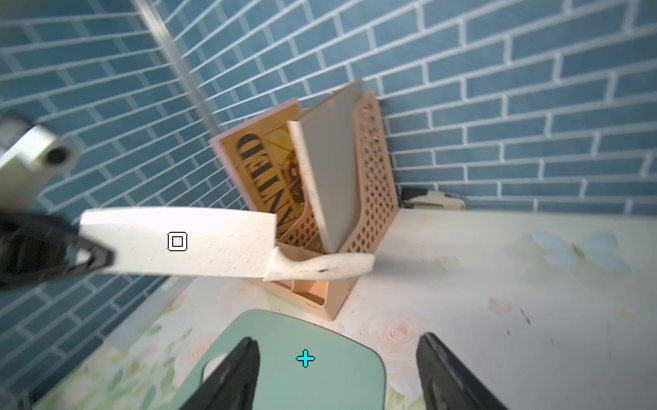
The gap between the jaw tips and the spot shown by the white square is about 8.9 inches.
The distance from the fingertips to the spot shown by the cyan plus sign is 12.9 inches.
